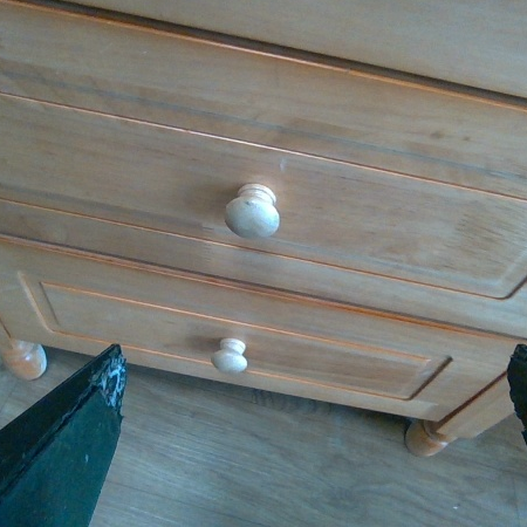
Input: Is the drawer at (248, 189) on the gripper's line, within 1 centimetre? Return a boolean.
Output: False
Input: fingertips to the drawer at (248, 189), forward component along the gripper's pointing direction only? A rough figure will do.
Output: 5 inches forward.
